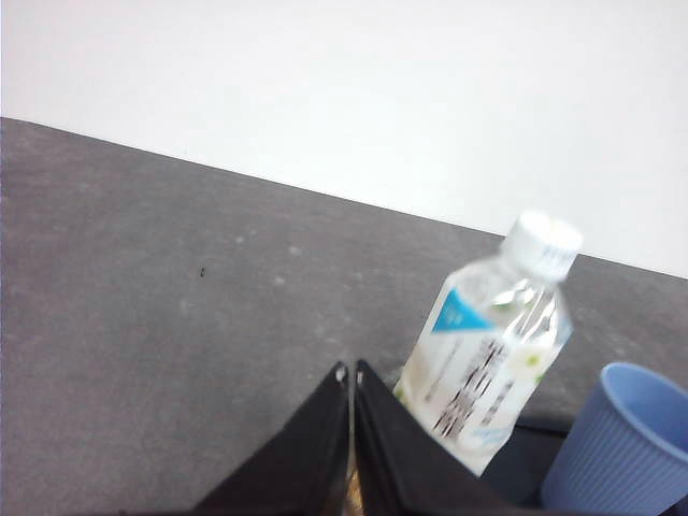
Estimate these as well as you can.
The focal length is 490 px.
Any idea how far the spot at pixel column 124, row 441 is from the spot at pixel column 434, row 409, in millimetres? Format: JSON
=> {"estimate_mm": 197}
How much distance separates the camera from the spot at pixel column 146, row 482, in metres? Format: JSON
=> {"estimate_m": 0.288}
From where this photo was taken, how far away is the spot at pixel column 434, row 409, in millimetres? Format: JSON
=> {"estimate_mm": 242}
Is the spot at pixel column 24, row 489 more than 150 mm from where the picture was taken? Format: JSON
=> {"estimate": true}
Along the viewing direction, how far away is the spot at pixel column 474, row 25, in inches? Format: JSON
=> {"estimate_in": 25.6}
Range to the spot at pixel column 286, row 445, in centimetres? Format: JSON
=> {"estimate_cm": 8.3}
